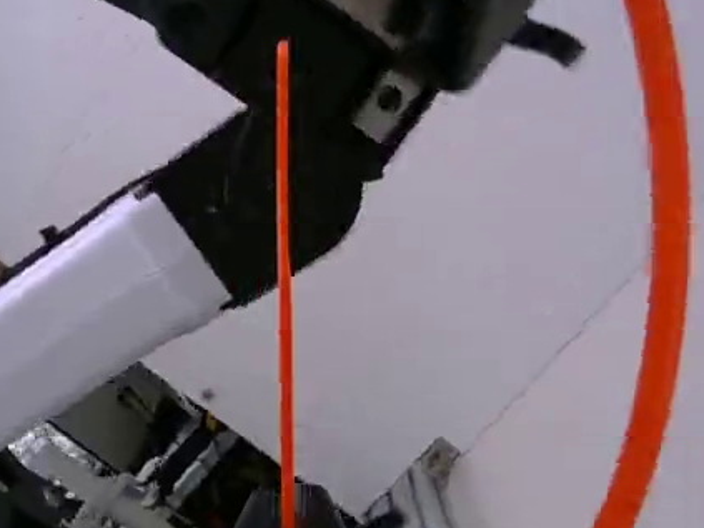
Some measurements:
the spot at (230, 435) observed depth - 183.8 centimeters
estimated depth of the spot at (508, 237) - 77.0 centimeters
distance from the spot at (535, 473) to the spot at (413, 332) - 20.6 centimeters
